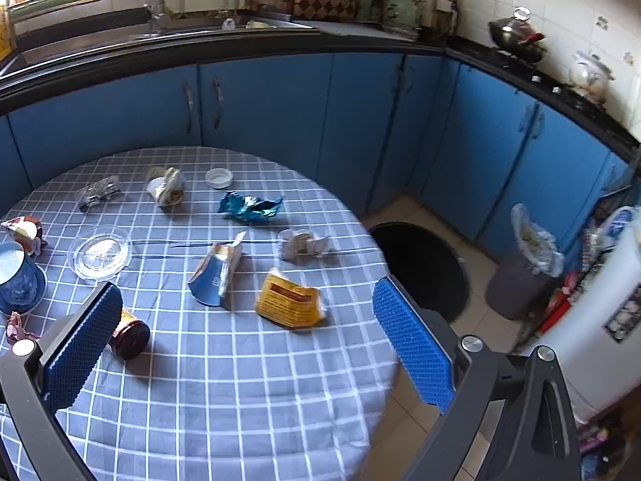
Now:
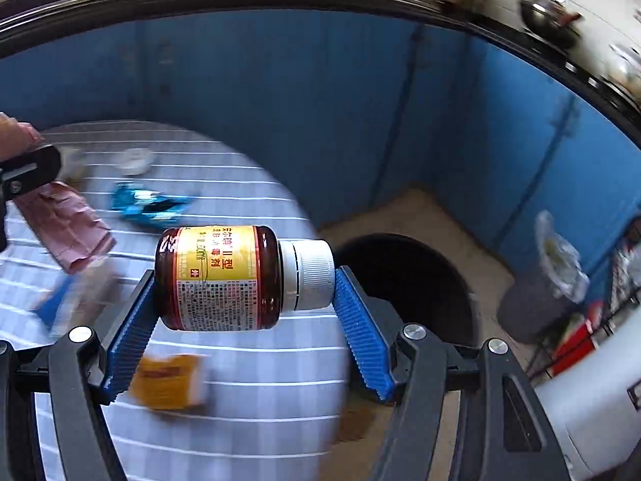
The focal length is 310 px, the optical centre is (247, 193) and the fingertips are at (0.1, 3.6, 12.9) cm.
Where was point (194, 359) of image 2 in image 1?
[316, 290]
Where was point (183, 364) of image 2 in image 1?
[312, 293]
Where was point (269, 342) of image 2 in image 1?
[351, 280]
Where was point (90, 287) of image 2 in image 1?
[230, 261]
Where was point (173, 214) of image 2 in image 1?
[273, 211]
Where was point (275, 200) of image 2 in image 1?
[329, 200]
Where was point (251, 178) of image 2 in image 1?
[309, 187]
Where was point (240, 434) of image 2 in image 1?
[348, 333]
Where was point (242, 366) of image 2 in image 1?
[340, 295]
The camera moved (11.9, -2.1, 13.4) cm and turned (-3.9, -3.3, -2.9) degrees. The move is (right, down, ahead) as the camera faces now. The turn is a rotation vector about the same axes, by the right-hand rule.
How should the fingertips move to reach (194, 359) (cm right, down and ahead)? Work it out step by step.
Match in image 1: (316, 290)
Lens distortion: too large to triangulate
Depth ≈ 17.2 cm
Right of the camera ≈ -3.3 cm
Down from the camera ≈ 10.4 cm
Offset = (right, down, depth) - fingertips = (-3.3, 10.4, 17.2) - (0.1, 3.6, 12.9) = (-3.4, 6.8, 4.3) cm
Between the fingers? no
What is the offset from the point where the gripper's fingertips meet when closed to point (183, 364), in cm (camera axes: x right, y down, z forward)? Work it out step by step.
Match in image 1: (312, 293)
Lens distortion: too large to triangulate
Depth ≈ 16.5 cm
Right of the camera ≈ -3.9 cm
Down from the camera ≈ 10.4 cm
Offset = (right, down, depth) - fingertips = (-3.9, 10.4, 16.5) - (0.1, 3.6, 12.9) = (-4.0, 6.8, 3.6) cm
Between the fingers? no
